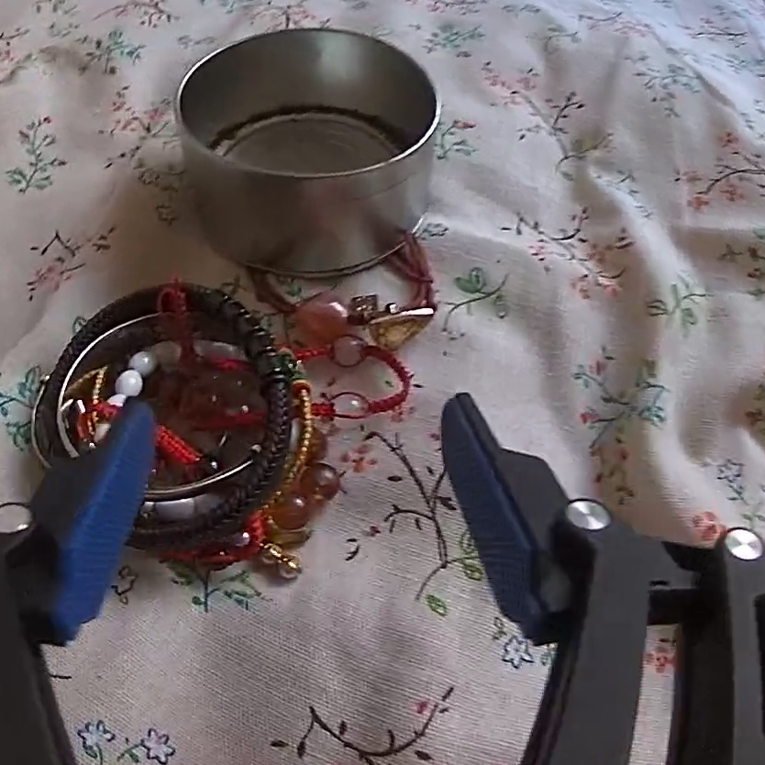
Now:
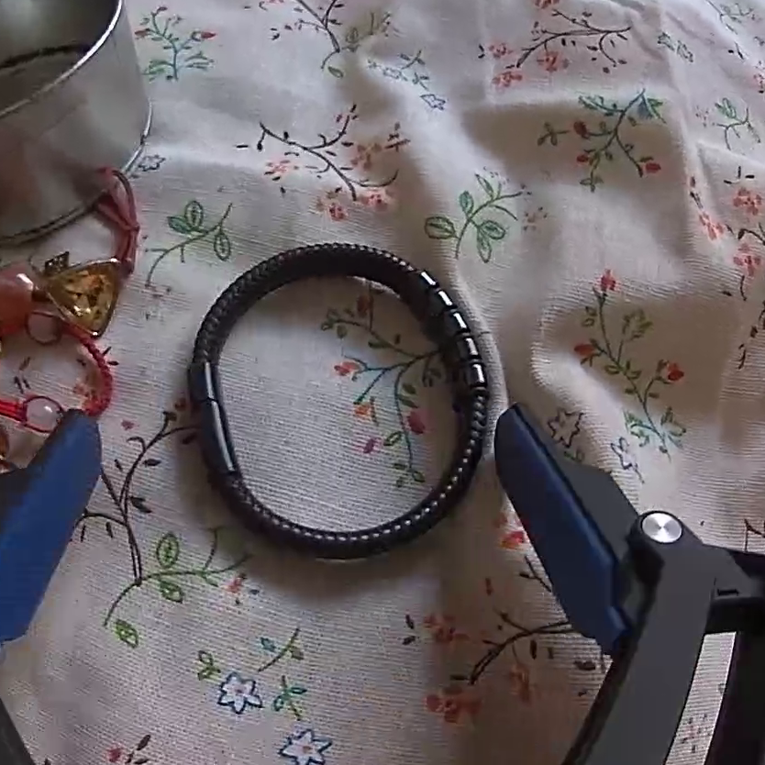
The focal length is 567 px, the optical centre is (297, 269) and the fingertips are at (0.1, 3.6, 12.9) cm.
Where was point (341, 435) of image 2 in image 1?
[581, 468]
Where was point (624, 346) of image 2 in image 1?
out of view
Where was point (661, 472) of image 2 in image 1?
out of view
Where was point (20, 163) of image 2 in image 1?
[343, 215]
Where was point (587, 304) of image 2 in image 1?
[760, 383]
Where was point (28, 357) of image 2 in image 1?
[334, 376]
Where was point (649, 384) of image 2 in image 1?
out of view
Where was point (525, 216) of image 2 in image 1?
[709, 311]
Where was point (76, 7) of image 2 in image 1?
[374, 82]
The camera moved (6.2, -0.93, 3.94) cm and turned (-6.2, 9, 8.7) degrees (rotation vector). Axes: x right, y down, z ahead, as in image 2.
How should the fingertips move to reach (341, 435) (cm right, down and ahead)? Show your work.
Match in image 1: (581, 468)
Lens distortion: too large to triangulate
Estimated depth ≈ 13.3 cm
Right of the camera = (x - centre x) × depth / focal length = (341 - 297) × 13.3 / 567 = 1.0 cm
Down from the camera = (y - centre y) × depth / focal length = (435 - 269) × 13.3 / 567 = 3.9 cm
From the fingertips = (right, down, depth) - fingertips = (1.0, 3.9, 13.3) - (0.1, 3.6, 12.9) = (0.9, 0.3, 0.4) cm
Between the fingers? yes
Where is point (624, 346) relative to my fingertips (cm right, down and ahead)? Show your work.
Match in image 1: out of view, so can't triangulate
Estimated depth ≈ 12.7 cm
Right of the camera ≈ 8.4 cm
Down from the camera ≈ 2.0 cm
From the fingertips = (right, down, depth) - fingertips = (8.4, 2.0, 12.7) - (0.1, 3.6, 12.9) = (8.3, -1.6, -0.2) cm
Between the fingers? no
